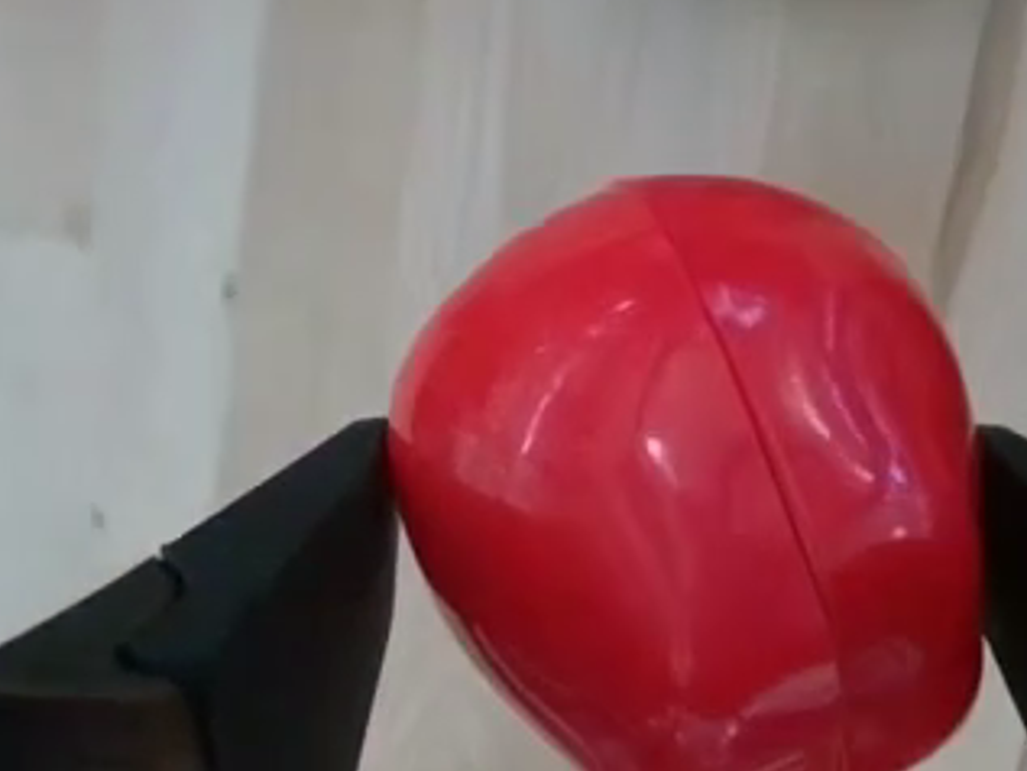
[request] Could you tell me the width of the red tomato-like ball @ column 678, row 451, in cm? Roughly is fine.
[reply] 5cm.
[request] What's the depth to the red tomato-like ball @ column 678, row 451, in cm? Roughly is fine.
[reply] 8cm.
